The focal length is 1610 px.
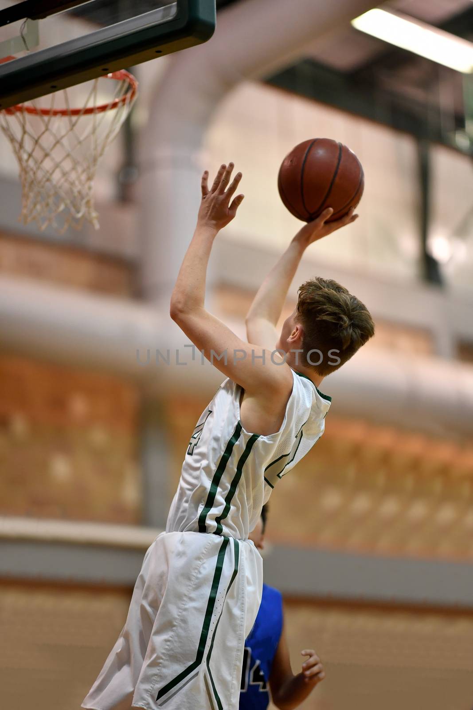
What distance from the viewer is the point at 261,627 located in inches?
261

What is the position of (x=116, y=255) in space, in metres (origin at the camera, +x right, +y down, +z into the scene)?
(-1.04, -0.86, 14.09)

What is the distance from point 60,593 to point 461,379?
5034 millimetres

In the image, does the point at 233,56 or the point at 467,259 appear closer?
the point at 233,56

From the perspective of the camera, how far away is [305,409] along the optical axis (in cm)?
503

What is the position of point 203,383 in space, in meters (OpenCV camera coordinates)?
(-0.25, 0.22, 12.34)

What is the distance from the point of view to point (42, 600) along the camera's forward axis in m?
11.7

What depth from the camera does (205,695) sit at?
4.53 metres

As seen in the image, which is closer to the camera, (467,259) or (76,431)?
(76,431)

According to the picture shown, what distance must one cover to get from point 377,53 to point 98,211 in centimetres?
548

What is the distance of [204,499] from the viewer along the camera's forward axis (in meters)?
4.79

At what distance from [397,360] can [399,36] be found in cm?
286

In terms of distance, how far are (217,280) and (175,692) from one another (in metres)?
10.5

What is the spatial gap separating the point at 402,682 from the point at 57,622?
4.17 metres

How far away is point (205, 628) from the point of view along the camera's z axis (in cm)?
459

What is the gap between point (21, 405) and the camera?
12.8 metres

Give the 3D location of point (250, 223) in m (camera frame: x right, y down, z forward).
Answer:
(0.14, -1.32, 16.22)

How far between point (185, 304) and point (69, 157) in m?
4.18

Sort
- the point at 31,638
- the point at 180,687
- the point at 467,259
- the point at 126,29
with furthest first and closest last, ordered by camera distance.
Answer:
the point at 467,259, the point at 31,638, the point at 126,29, the point at 180,687

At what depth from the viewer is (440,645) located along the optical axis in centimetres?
1559

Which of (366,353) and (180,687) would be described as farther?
(366,353)

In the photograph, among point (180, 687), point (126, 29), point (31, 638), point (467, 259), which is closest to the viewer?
point (180, 687)

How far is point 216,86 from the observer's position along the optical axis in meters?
12.9
